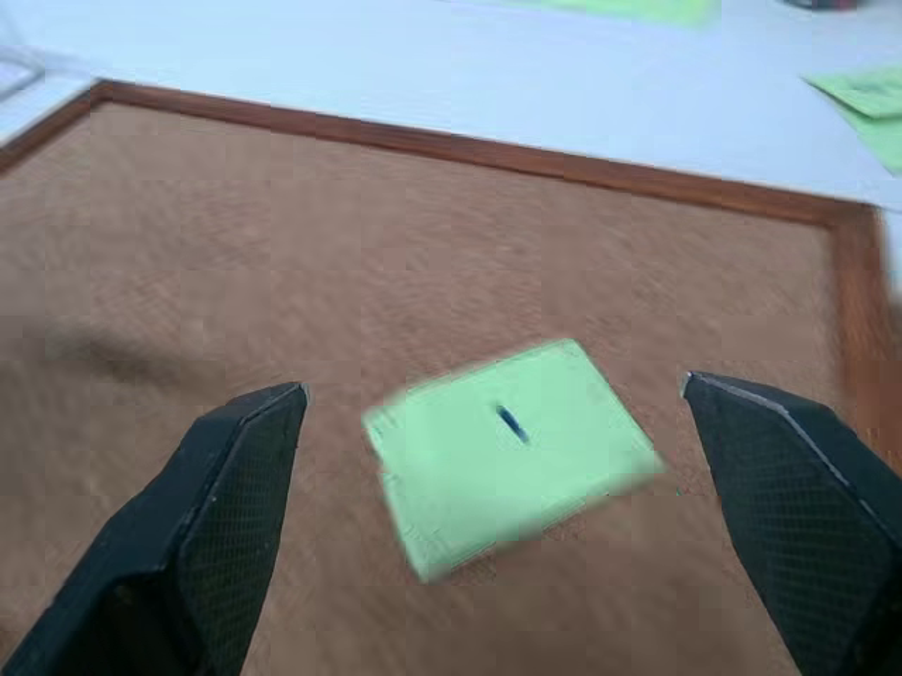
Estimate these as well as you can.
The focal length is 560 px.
[request] On screen, is the paper at (866, 97) positioned down or up compared with the green note?
(A) down
(B) up
[reply] B
[request] Locate the paper at (866, 97) first; is the green note on its left or right side in the image?
(A) right
(B) left
[reply] B
[request] For the green note to reach the paper at (866, 97), which depth direction relative to the camera is needed: farther or closer?
(A) farther
(B) closer
[reply] A
